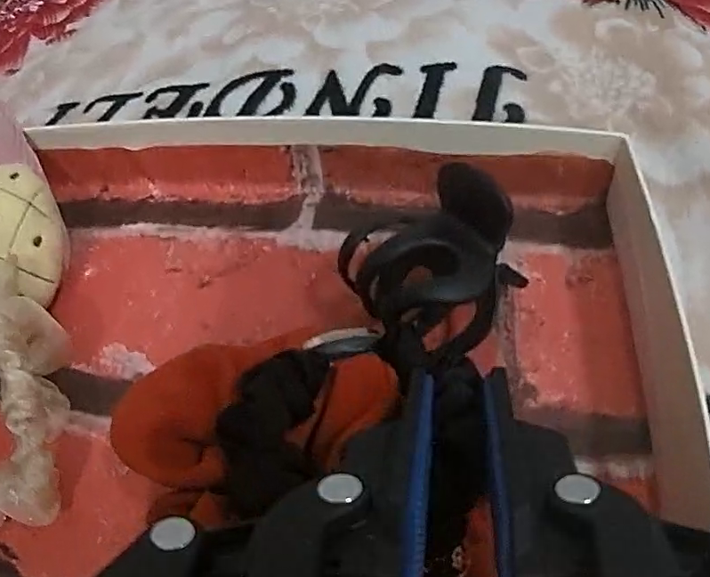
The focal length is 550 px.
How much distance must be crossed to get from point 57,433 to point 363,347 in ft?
0.37

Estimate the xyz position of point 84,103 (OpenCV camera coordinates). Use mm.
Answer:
(-169, -105, 292)

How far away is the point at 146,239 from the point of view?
212mm

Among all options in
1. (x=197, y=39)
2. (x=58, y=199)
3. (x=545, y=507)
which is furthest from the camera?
(x=197, y=39)

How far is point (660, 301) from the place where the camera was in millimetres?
142

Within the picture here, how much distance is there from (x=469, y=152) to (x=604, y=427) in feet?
0.35

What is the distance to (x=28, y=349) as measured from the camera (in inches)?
5.95

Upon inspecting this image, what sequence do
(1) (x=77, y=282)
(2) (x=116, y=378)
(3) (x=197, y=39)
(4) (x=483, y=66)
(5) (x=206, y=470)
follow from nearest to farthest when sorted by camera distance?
(5) (x=206, y=470), (2) (x=116, y=378), (1) (x=77, y=282), (4) (x=483, y=66), (3) (x=197, y=39)

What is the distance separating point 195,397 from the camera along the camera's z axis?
13.0cm

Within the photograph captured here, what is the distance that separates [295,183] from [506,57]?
0.451 ft

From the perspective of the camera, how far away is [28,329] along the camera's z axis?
15.3 cm

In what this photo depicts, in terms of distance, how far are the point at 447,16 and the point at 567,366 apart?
0.23 meters

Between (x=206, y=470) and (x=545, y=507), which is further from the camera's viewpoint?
(x=206, y=470)

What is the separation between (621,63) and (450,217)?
174 mm

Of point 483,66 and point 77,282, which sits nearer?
point 77,282

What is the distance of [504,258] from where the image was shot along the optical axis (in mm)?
187

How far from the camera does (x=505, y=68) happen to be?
0.845 feet

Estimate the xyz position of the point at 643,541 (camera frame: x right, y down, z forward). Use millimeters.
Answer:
(36, 35, 60)

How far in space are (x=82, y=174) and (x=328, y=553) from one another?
220mm

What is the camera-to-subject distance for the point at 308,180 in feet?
0.70

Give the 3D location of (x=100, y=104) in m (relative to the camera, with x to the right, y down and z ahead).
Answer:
(-0.154, -0.102, 0.287)

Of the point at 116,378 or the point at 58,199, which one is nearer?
the point at 116,378

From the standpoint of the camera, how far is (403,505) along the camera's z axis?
77 mm
